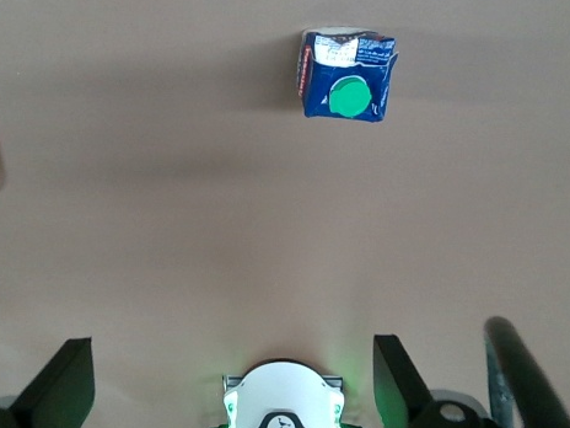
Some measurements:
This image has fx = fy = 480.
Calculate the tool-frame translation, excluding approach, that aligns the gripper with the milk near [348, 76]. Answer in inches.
right: 3.1 and up: 4.3
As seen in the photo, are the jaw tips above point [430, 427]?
yes
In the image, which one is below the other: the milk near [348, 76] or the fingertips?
the fingertips
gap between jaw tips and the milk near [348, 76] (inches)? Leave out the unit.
10.3
